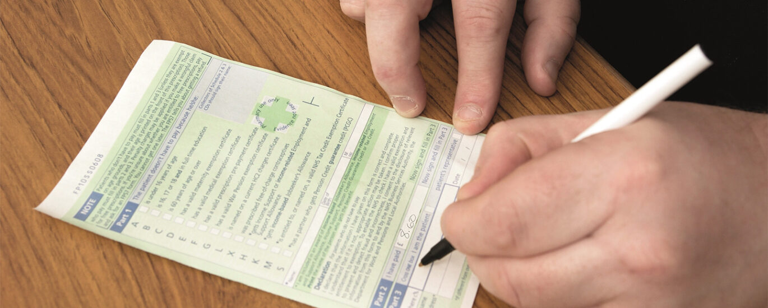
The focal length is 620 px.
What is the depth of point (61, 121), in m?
0.349
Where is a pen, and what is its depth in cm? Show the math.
Location: (624, 113)
Endpoints: (419, 264), (702, 54)
Size in the image = √((702 - 419)² + (264 - 54)²) = 352 px
True size ≈ 13.7 cm
Distance from the camera = focal length × true size / size in the image = 620 × 13.7 / 352 = 24.1 cm
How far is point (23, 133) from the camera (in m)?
0.346
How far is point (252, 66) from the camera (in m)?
0.377
